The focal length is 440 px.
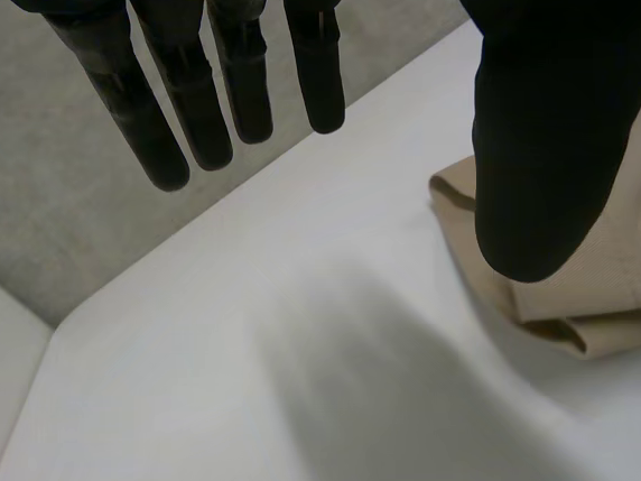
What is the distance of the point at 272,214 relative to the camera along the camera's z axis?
490 mm

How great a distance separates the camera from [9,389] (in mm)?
480

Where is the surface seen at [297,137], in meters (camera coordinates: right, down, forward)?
(-0.034, -0.154, 0.654)

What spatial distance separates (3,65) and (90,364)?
0.37m

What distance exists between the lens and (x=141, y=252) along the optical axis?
63.8 cm

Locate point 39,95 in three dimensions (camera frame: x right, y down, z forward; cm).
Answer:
(-34.7, -17.9, 53.3)

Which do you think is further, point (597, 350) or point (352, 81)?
point (352, 81)

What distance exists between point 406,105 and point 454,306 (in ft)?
1.14

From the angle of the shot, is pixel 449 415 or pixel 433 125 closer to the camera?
pixel 449 415

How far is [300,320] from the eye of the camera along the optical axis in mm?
310

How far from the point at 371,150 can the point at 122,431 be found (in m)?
0.35

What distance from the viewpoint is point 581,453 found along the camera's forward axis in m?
0.16

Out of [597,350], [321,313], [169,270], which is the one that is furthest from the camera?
[169,270]

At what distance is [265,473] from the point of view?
0.23 meters

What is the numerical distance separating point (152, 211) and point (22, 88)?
21.4cm

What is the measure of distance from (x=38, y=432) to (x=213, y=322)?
0.20 metres

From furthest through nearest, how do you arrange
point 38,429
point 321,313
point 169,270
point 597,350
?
point 169,270, point 38,429, point 321,313, point 597,350

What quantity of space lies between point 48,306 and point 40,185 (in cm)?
17.6

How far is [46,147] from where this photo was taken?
0.56m

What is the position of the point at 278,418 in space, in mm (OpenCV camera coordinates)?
(-24, 101, 250)

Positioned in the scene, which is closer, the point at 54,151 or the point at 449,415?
the point at 449,415

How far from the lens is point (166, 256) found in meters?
0.58

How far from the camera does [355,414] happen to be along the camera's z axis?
0.736ft
